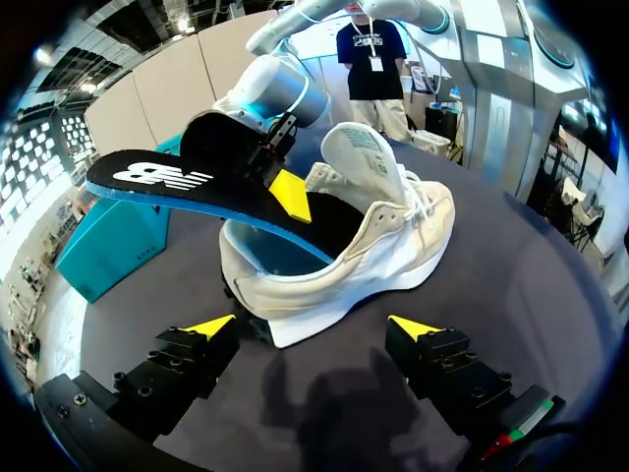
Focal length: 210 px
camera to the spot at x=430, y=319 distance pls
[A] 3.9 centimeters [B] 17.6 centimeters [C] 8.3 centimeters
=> B
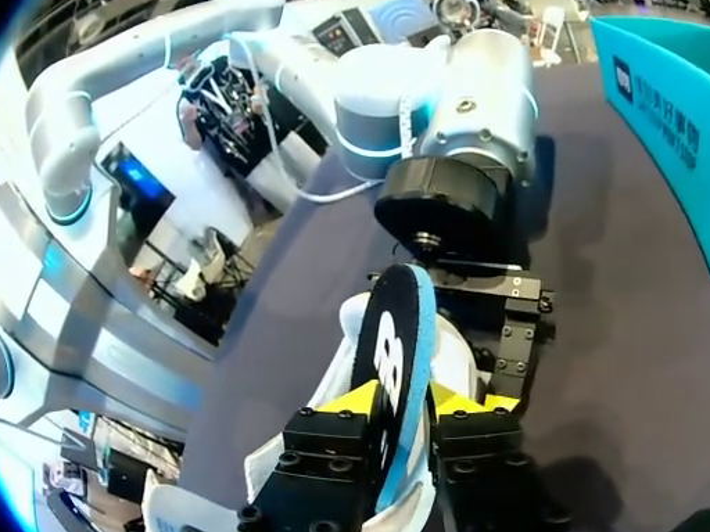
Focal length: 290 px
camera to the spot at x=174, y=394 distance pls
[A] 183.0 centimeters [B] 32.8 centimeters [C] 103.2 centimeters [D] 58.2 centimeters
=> D
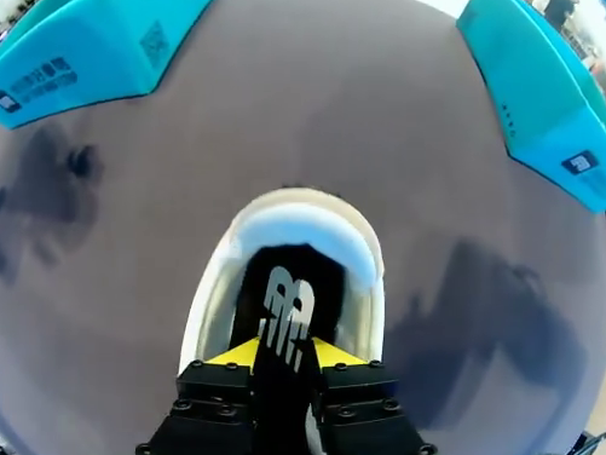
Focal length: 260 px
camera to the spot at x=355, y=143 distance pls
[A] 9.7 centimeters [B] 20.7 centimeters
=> B
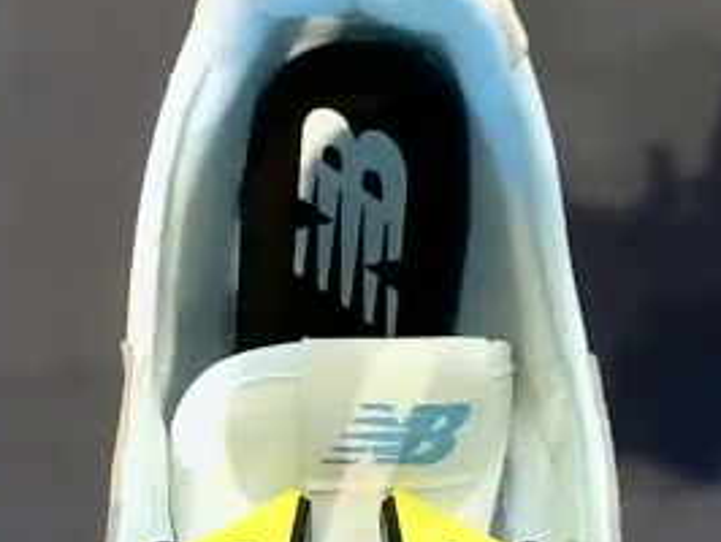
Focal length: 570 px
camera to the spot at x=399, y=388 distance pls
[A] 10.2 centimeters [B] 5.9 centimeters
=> A
